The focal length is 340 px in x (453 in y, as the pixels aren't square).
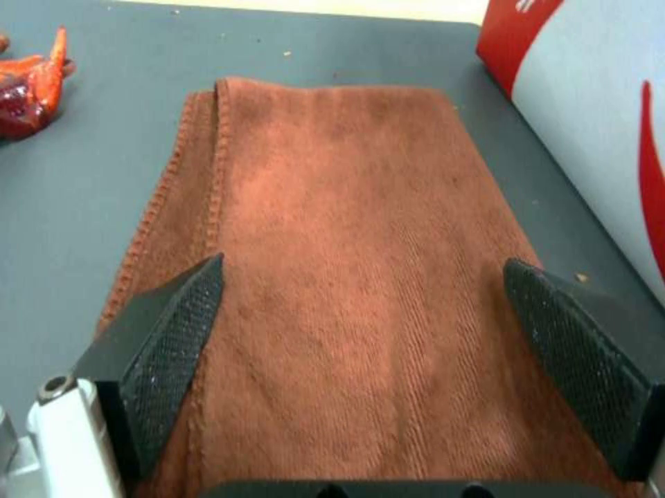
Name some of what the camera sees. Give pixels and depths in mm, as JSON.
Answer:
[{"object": "cloth", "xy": [346, 263], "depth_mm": 138}]

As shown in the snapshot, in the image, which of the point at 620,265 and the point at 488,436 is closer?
the point at 488,436

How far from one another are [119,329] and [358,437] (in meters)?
0.069

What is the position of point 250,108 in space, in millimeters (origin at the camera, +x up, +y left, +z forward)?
(57, 44, 181)

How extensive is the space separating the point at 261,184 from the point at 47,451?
0.114 m

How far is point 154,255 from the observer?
0.424 ft

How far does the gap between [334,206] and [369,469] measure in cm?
8.7

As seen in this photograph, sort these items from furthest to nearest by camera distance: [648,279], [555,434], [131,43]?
[131,43]
[648,279]
[555,434]

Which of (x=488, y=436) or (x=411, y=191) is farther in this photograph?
(x=411, y=191)

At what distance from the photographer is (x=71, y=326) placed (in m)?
0.131

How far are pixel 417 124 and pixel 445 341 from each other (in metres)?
0.106

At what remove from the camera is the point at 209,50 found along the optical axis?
0.265 m

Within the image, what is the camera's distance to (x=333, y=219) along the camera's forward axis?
0.152 metres

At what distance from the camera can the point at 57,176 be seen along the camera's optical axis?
18.0 centimetres

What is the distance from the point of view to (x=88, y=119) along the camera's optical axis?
0.682 ft

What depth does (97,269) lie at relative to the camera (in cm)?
14.7

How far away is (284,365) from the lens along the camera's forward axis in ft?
0.365

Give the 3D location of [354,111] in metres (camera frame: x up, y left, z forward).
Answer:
(0.059, -0.013, 0.196)
